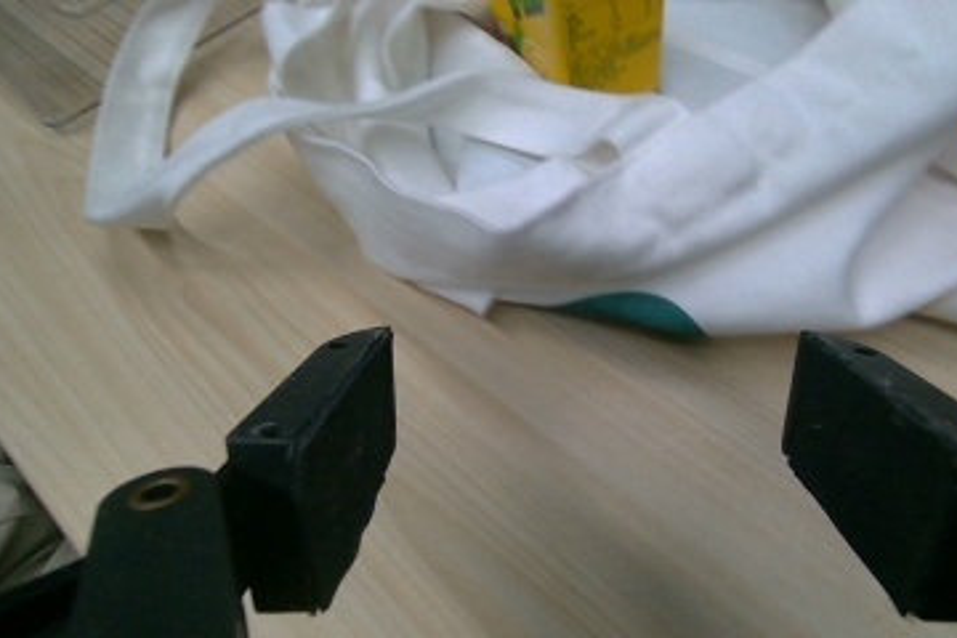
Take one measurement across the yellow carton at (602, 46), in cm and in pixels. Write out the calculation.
Actual size ≈ 5.3 cm
Edge pixels: (517, 46), (660, 46)
Size in pixels = 660 - 517 = 143 px
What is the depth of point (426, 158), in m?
0.194
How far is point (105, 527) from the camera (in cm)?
5.7
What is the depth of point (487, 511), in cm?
15.3
